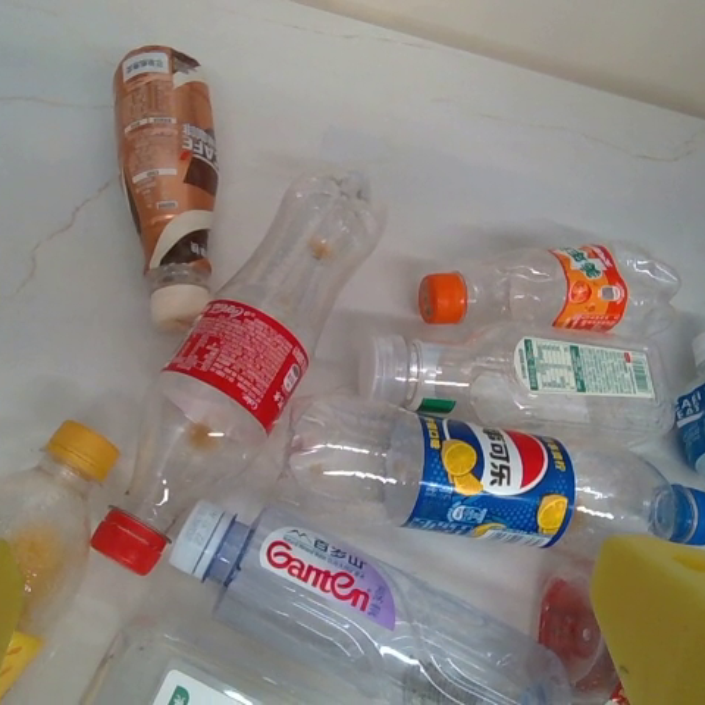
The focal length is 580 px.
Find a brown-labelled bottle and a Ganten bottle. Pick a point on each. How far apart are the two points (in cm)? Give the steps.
Brown-labelled bottle: pixel (166, 163), depth ≈ 31.5 cm
Ganten bottle: pixel (340, 580), depth ≈ 24.1 cm
Offset in the image plane ≈ 21.8 cm
Depth offset = 31.5 - 24.1 = 7.4 cm
Straight-line distance = √(offset in the image plane² + depth offset²) = √(21.8² + 7.4²) = 23.0 cm
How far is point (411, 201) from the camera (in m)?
0.40
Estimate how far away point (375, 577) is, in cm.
24.8
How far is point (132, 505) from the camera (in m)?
0.25
